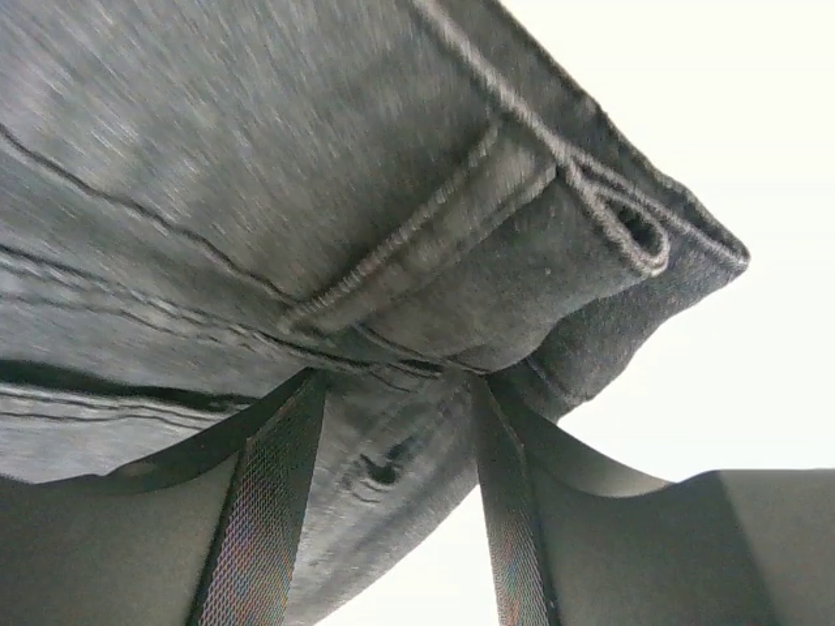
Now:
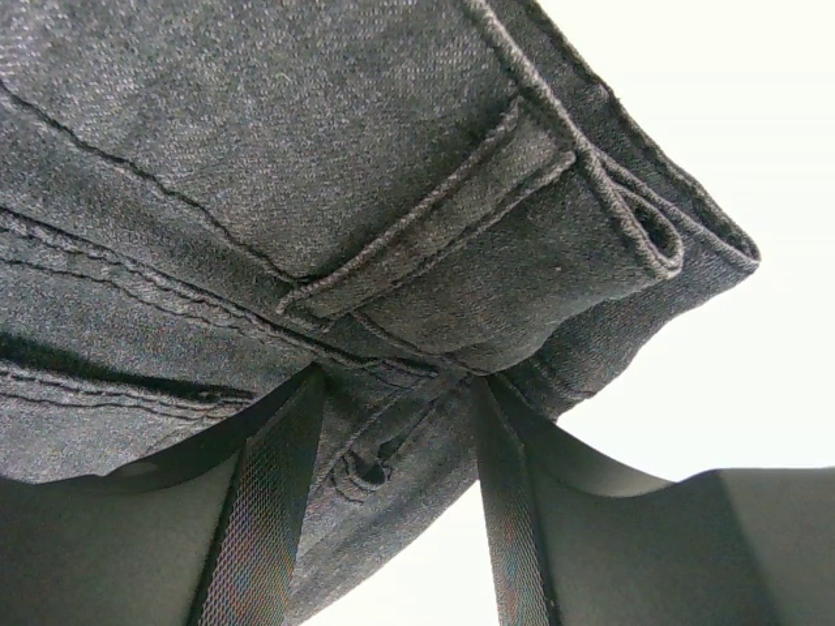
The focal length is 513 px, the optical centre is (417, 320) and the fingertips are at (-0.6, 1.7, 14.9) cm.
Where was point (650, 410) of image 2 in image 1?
[660, 415]
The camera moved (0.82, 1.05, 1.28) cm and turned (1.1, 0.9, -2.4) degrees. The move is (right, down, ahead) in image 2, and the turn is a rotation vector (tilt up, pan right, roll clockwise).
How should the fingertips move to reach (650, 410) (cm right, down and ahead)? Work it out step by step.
Match in image 1: (660, 415)
Lens distortion: small
Corrected for the turn = (660, 415) rotated by (-1.1, -0.9, 2.4) degrees = (647, 434)
Parallax in y = 434 − 410 = 24 px
Pixels from centre = 434 − 320 = 114 px
Depth = (focal length × move down − pixels from centre × move ahead) / parallax = (513 × 1.05 − 114 × 1.28) / 24 = (538.65 − 145.92) / 24 = 392.73 / 24 = 16.4 cm
Right of the camera = (x − centre x) × depth / focal length = (650 − 417) × 16.4 / 513 = 7.4 cm
Down from the camera = (y − centre y) × depth / focal length = (410 − 320) × 16.4 / 513 = 2.9 cm
From the fingertips = (right, down, depth) − fingertips = (7.4, 2.9, 16.4) − (-0.6, 1.7, 14.9) = (8.0, 1.2, 1.5) cm
Between the fingers? no
